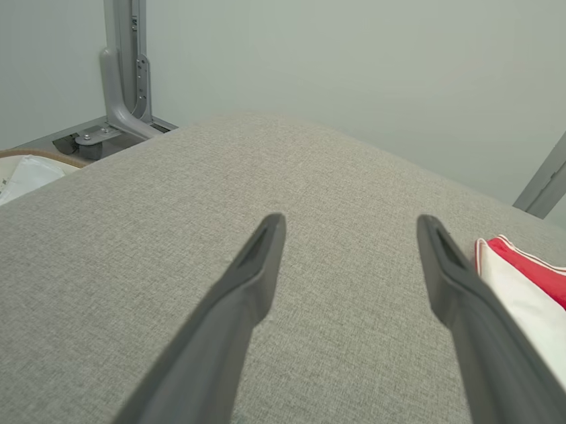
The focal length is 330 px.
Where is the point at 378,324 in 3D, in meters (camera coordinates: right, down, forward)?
(0.064, 0.076, 0.212)

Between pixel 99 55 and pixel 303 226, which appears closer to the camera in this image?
pixel 303 226

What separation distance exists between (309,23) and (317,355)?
67.9 centimetres

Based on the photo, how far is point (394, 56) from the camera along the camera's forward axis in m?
0.62

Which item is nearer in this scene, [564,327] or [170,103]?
[564,327]

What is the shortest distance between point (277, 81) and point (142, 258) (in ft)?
2.08

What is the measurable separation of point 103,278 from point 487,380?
222 mm

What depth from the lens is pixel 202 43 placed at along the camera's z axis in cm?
80.9

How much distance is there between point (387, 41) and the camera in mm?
616

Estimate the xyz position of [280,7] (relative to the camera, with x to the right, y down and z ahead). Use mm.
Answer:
(-5, -430, 683)

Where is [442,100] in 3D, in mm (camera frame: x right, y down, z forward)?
(323, -230, 618)

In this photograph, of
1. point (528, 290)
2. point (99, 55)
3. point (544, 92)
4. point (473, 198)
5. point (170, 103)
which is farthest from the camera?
point (170, 103)

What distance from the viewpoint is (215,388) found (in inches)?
2.60

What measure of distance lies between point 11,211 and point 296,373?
0.24 metres

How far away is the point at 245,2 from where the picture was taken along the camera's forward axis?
2.340 feet

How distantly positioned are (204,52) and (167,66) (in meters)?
0.13

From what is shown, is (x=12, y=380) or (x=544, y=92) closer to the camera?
(x=12, y=380)

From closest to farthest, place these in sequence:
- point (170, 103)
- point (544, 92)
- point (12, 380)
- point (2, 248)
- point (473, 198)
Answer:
point (12, 380) < point (2, 248) < point (473, 198) < point (544, 92) < point (170, 103)

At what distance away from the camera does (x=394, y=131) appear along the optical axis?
2.274 feet

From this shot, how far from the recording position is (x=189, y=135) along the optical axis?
1.283 ft

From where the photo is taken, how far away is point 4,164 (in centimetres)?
63.4

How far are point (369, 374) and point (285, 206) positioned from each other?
155 mm

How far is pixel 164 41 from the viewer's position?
0.85m
